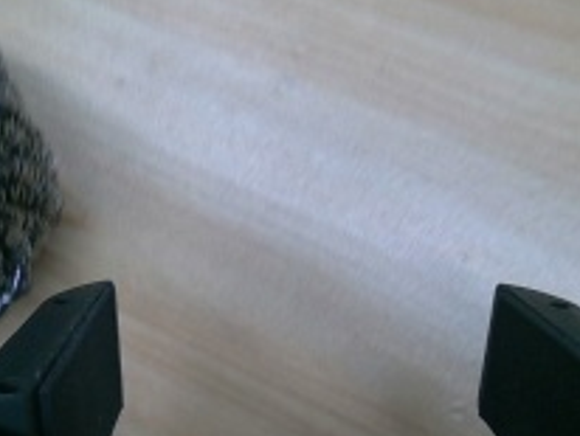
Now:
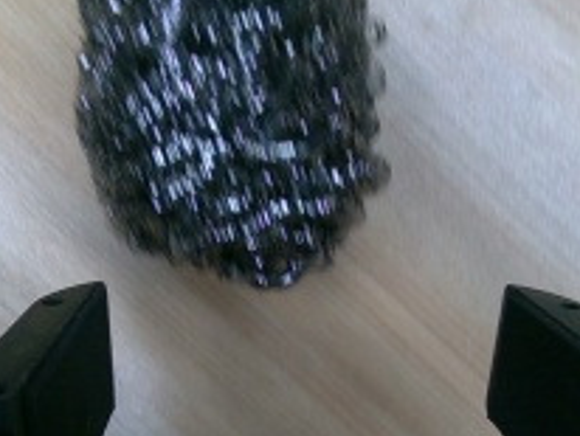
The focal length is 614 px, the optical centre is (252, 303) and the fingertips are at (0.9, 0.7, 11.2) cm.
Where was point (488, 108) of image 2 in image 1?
[192, 132]
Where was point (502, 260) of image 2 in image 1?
[247, 260]
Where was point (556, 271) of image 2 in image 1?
[305, 257]
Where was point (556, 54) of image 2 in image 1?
[239, 75]
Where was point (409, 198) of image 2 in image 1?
[139, 228]
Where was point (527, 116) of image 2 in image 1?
[230, 130]
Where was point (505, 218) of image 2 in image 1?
[237, 220]
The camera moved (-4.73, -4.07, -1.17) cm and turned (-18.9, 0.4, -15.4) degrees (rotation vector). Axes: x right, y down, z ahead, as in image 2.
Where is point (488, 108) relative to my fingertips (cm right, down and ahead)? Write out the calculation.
In image 1: (192, 132)
Lens distortion: small
Corrected for the turn = (192, 132) rotated by (18.9, -0.4, 15.4) degrees = (263, -129)
Disparity in y = -129 - 108 = -237 px
Pixels from centre = -129 - 303 = -432 px
Depth = (focal length · move down - pixels from centre · move ahead) / disparity = (614 · (-4.07) - (-432) · (-1.17)) / (-237) = (-2498.98 - 505.44) / (-237) = -3004.42 / (-237) = 12.7 cm
Right of the camera = (x - centre x) · depth / focal length = (488 - 252) · 12.7 / 614 = 4.9 cm
Down from the camera = (y - centre y) · depth / focal length = (108 - 303) · 12.7 / 614 = -4.0 cm
From the fingertips = (right, down, depth) - fingertips = (4.9, -4.0, 12.7) - (0.9, 0.7, 11.2) = (4.0, -4.7, 1.5) cm
Would closing now pinch that exact spot? no
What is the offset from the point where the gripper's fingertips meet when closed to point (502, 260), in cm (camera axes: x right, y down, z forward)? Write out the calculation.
In image 1: (247, 260)
Lens distortion: small
Corrected for the turn = (247, 260) rotated by (18.9, -0.4, 15.4) degrees = (283, 46)
Disparity in x = 283 - 502 = -219 px
Pixels from centre = 283 - 252 = 31 px
Depth = (focal length · move right - pixels from centre · move ahead) / disparity = (614 · (-4.73) - 31 · (-1.17)) / (-219) = (-2904.22 - (-36.27)) / (-219) = -2867.95 / (-219) = 13.1 cm
Right of the camera = (x - centre x) · depth / focal length = (502 - 252) · 13.1 / 614 = 5.3 cm
Down from the camera = (y - centre y) · depth / focal length = (260 - 303) · 13.1 / 614 = -0.9 cm
From the fingertips = (right, down, depth) - fingertips = (5.3, -0.9, 13.1) - (0.9, 0.7, 11.2) = (4.4, -1.6, 1.9) cm
Would closing now pinch that exact spot? no
